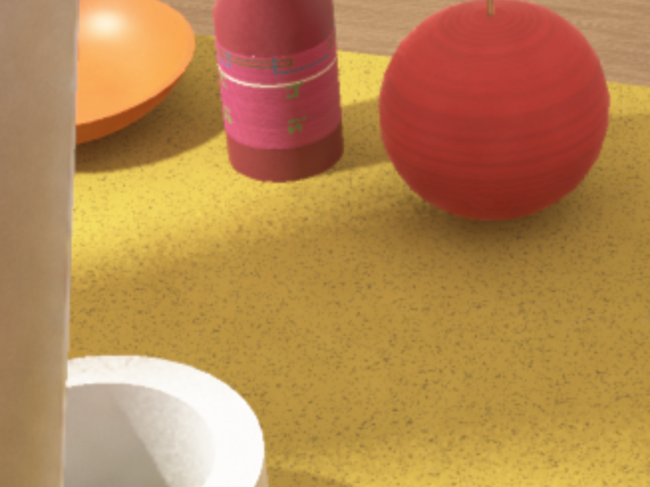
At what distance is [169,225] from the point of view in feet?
2.784

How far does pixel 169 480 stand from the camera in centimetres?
70.3

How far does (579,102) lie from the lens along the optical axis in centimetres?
79.6

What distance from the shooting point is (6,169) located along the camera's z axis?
12.46 inches

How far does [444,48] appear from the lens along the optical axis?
0.798 metres

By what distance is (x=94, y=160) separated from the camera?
2.929 feet

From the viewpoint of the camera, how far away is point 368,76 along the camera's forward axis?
932 mm
